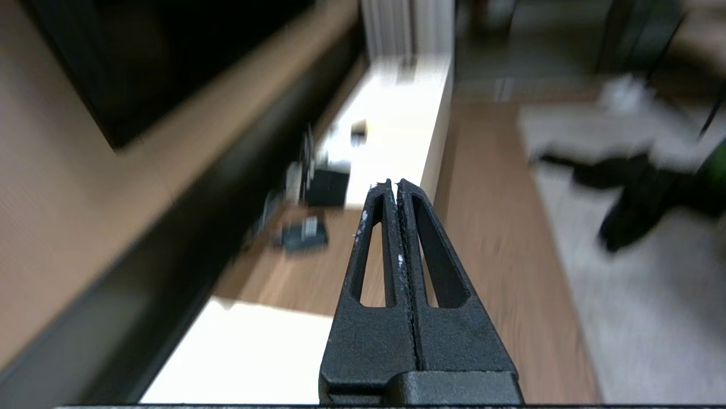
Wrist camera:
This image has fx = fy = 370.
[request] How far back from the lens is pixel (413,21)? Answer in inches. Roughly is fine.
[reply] around 84 in
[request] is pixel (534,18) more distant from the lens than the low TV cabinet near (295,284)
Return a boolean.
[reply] true
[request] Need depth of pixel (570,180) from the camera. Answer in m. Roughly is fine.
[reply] around 1.62 m
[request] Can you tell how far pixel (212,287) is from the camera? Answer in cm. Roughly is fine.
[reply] around 83 cm
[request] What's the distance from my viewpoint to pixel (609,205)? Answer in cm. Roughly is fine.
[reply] around 145 cm
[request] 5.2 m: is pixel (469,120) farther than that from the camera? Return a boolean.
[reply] false
